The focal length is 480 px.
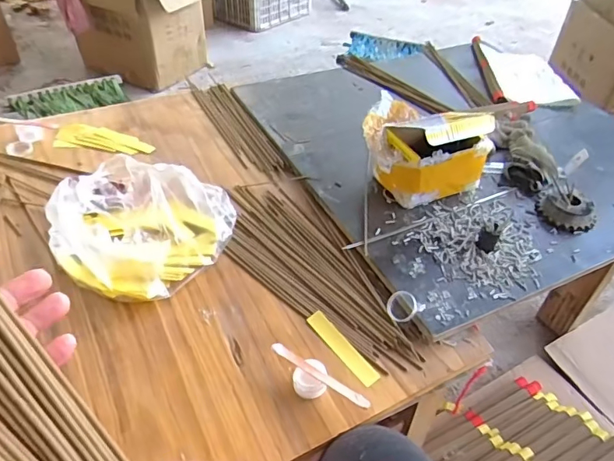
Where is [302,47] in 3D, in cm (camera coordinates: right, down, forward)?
(-2.0, -84.5, 224.2)

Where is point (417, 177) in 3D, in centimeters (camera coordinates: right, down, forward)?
(16.2, -7.7, 70.2)

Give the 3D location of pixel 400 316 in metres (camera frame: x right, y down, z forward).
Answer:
(0.117, 0.107, 0.599)

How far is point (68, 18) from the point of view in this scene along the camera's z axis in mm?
1724

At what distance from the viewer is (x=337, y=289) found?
0.630m

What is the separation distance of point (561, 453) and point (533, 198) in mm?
458

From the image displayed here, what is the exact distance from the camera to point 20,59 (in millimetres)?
1978

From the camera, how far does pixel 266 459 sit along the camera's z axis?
0.476 metres

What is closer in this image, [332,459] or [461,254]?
[332,459]

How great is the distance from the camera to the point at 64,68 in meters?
1.937

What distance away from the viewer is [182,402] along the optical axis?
0.516 m

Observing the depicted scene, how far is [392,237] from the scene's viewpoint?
0.687m

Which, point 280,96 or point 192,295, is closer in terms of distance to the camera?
point 192,295

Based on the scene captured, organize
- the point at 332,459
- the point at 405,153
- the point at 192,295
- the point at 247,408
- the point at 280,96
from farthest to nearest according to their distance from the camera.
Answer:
the point at 280,96 > the point at 405,153 > the point at 192,295 > the point at 247,408 > the point at 332,459

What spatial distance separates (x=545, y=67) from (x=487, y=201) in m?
0.594

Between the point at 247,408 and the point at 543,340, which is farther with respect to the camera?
the point at 543,340

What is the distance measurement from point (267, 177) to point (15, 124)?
451 mm

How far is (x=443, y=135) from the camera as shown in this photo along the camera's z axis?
0.667 meters

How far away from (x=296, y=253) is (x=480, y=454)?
497mm

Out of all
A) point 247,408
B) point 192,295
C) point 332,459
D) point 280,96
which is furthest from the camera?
point 280,96

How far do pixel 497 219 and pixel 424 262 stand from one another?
0.162 m

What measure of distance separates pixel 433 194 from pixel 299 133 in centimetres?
28.0

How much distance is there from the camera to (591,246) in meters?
0.680
